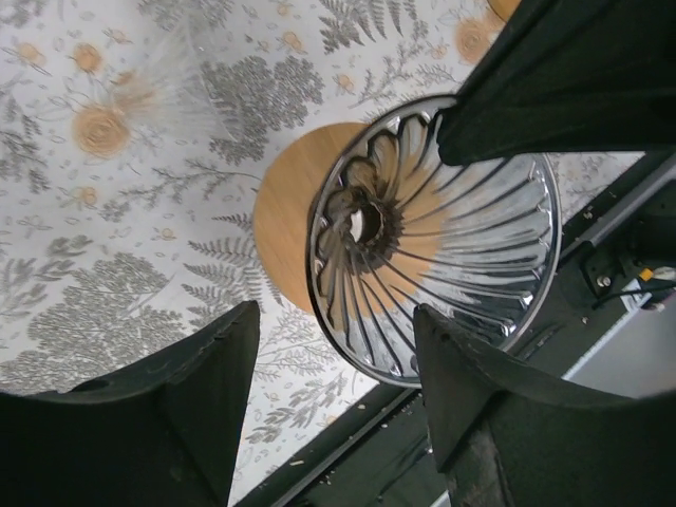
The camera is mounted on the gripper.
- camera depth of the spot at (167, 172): 34.3 cm
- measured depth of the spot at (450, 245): 19.9 cm
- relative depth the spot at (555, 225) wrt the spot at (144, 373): 10.7 cm
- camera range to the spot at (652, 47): 11.0 cm
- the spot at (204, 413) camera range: 8.9 cm
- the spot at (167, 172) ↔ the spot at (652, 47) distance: 32.6 cm
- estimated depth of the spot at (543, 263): 19.3 cm
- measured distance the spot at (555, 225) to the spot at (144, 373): 17.8 cm
